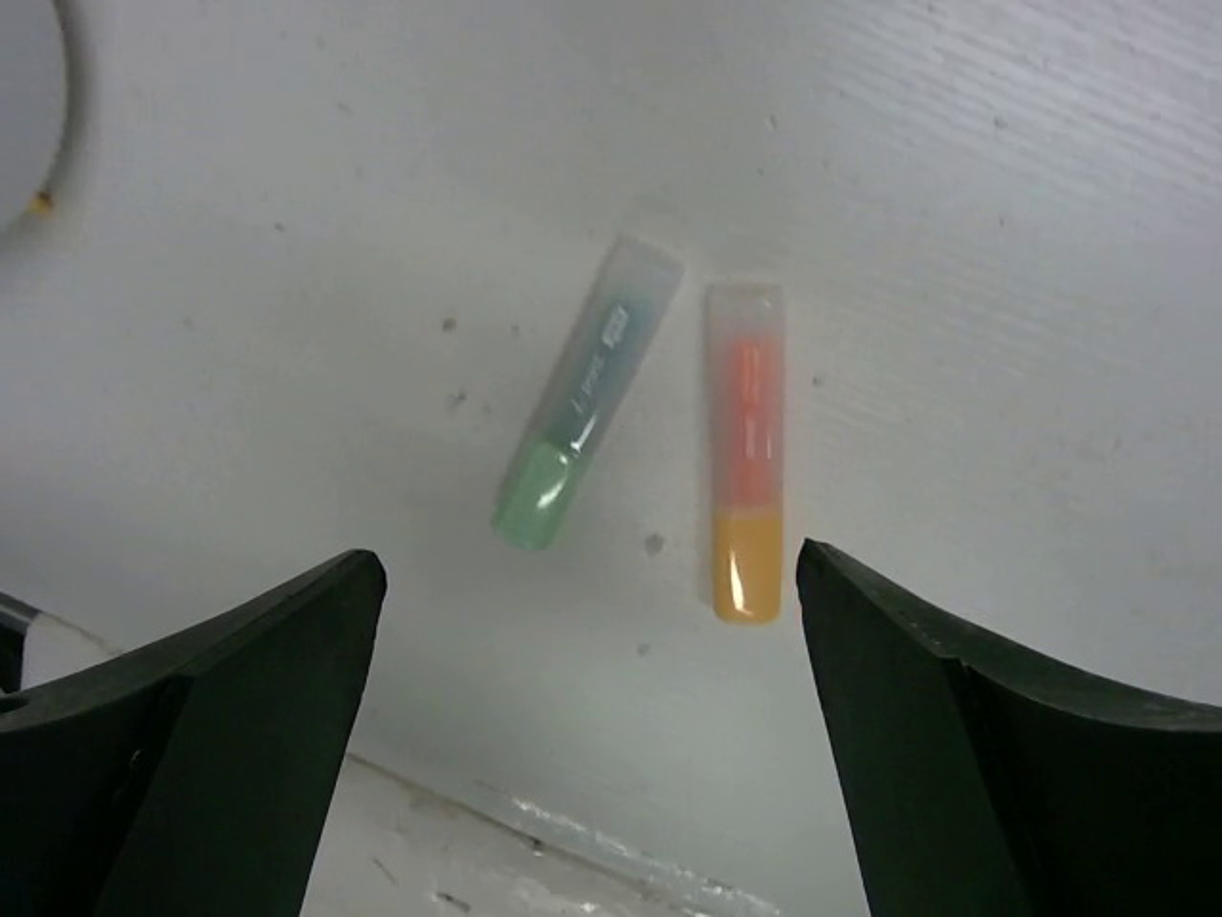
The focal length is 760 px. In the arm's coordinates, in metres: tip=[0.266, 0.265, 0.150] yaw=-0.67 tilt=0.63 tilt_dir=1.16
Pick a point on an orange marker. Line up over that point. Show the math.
Orange marker: pixel (745, 449)
Spot straight below the gripper: (666, 425)
Error right in the image: about 0.028 m
Error up in the image: about -0.007 m
Image right, in the arm's axes = (cos(yaw), sin(yaw)) = (cos(-0.67), sin(-0.67)) = (0.784, -0.621)
Image up, in the arm's axes = (-sin(yaw), cos(yaw)) = (0.621, 0.784)
Move = error right * image right + error up * image up = 0.028 * (0.784, -0.621) + (-0.007) * (0.621, 0.784) = (0.018, -0.023) m
New position = tip + move = (0.266, 0.265) + (0.018, -0.023) = (0.284, 0.242) m
Length of the move = sqrt(0.018^2 + (-0.023)^2) = 0.029 m
Lined up before the move (within 0.02 m)? 0.029 >= 0.02, so no
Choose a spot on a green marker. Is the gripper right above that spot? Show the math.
Green marker: pixel (581, 396)
Spot straight below the gripper: (666, 425)
Error right in the image: about -0.028 m
Error up in the image: about 0.012 m
Image right, in the arm's axes = (cos(yaw), sin(yaw)) = (cos(-0.67), sin(-0.67)) = (0.784, -0.621)
Image up, in the arm's axes = (-sin(yaw), cos(yaw)) = (0.621, 0.784)
Move = error right * image right + error up * image up = -0.028 * (0.784, -0.621) + 0.012 * (0.621, 0.784) = (-0.015, 0.027) m
New position = tip + move = (0.266, 0.265) + (-0.015, 0.027) = (0.251, 0.292) m
Length of the move = sqrt((-0.015)^2 + 0.027^2) = 0.031 m
Lined up (within 0.02 m)? 0.031 >= 0.02, so no
